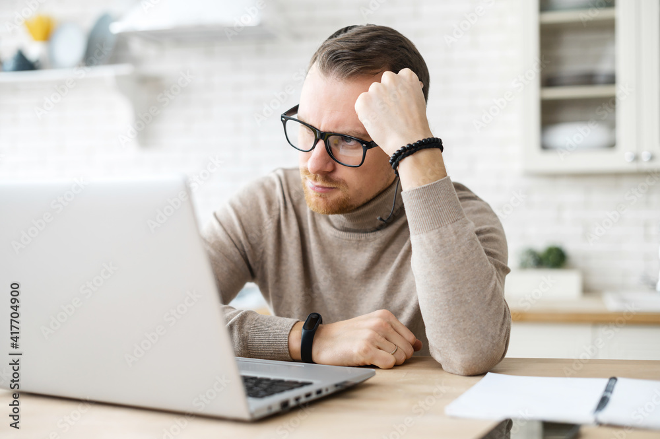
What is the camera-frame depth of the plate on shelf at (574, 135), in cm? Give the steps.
Opposite edges: (541, 138), (615, 134)
Physical span across the line of sight ≈ 33.9 cm
Span in pixels = √((615 - 541)² + (138 - 134)²) = 74 px
Focal length ≈ 600 px
Depth = focal length · physical span / span in pixels = 600 · 33.9 / 74 = 274.9 cm
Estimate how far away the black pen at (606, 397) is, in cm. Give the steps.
Opposite edges: (615, 376), (594, 421)
Physical span across the line of sight ≈ 6.5 cm
Span in pixels = √((615 - 594)² + (421 - 376)²) = 50 px
Depth = focal length · physical span / span in pixels = 600 · 6.5 / 50 = 78.0 cm
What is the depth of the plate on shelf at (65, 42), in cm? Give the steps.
Opposite edges: (67, 22), (67, 67)
Physical span across the line of sight ≈ 24.5 cm
Span in pixels = 67 - 22 = 45 px
Depth = focal length · physical span / span in pixels = 600 · 24.5 / 45 = 326.7 cm
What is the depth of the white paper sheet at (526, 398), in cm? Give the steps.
Opposite edges: (446, 406), (593, 413)
Physical span across the line of sight ≈ 19.4 cm
Span in pixels = √((593 - 446)² + (413 - 406)²) = 147 px
Depth = focal length · physical span / span in pixels = 600 · 19.4 / 147 = 79.2 cm
